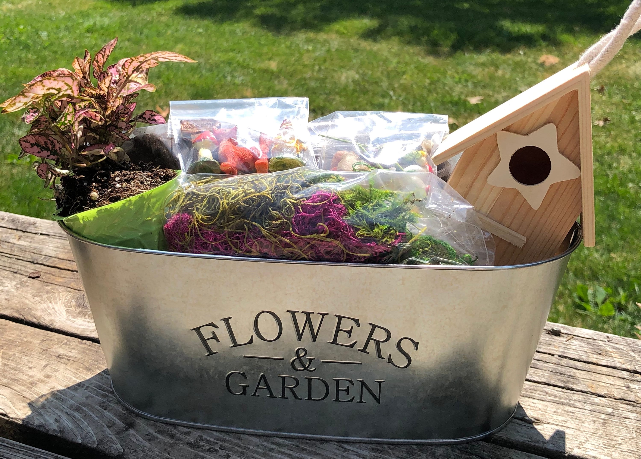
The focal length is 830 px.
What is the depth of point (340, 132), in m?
0.643
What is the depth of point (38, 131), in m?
0.538
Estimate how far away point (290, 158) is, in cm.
58.8
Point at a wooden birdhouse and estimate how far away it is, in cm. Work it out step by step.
Location: (529, 167)
Edge pixels: (507, 263), (550, 77)
Apparent size = √((550 - 507)² + (263 - 77)²) = 191 px
Actual size ≈ 12.8 cm
Distance from the camera = focal length · actual size / apparent size = 830 · 12.8 / 191 = 55.6 cm
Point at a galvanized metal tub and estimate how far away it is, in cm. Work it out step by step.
Location: (332, 362)
Edge pixels: (98, 331), (532, 351)
Apparent size = √((532 - 98)² + (351 - 331)²) = 434 px
Actual size ≈ 28.8 cm
Distance from the camera = focal length · actual size / apparent size = 830 · 28.8 / 434 = 55.1 cm
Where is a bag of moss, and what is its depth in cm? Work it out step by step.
Location: (328, 218)
Edge pixels: (166, 211), (490, 236)
Apparent size = √((490 - 166)² + (236 - 211)²) = 325 px
Actual size ≈ 20.9 cm
Distance from the camera = focal length · actual size / apparent size = 830 · 20.9 / 325 = 53.4 cm
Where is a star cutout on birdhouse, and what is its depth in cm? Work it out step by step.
Location: (531, 164)
Edge pixels: (499, 162), (578, 168)
Apparent size = √((578 - 499)² + (168 - 162)²) = 79 px
Actual size ≈ 5.4 cm
Distance from the camera = focal length · actual size / apparent size = 830 · 5.4 / 79 = 56.7 cm
